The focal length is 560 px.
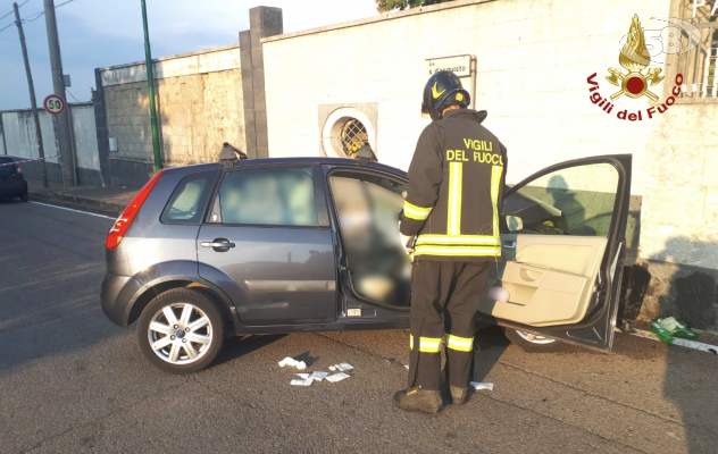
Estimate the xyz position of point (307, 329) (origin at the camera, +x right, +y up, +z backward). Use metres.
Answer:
(-0.38, -0.76, -4.16)

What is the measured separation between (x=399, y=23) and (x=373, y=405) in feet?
25.5

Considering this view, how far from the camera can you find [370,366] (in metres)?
4.17

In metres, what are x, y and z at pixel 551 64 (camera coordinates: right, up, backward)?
(2.69, 2.27, -7.80)

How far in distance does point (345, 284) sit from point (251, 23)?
10.4 metres

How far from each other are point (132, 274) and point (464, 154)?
254cm

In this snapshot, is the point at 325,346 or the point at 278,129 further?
the point at 278,129

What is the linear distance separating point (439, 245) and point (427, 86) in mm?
1055

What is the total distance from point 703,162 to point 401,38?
236 inches

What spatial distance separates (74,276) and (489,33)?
22.1 feet

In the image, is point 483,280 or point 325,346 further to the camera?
point 325,346

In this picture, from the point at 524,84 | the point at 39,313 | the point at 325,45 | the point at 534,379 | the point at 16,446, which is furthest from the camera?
the point at 325,45

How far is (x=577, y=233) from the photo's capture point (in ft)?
13.1

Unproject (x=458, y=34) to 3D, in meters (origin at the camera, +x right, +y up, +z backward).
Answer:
(1.58, 3.06, -8.88)

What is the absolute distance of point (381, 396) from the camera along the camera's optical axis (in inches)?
146

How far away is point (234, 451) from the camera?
10.2 feet

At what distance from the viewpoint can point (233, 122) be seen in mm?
14242

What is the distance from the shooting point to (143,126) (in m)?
17.8

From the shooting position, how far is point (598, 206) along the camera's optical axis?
392cm

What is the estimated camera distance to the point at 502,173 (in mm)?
3482

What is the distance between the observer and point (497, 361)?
4215mm

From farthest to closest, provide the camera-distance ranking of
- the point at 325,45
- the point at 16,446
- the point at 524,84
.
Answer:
the point at 325,45, the point at 524,84, the point at 16,446

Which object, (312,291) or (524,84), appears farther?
(524,84)
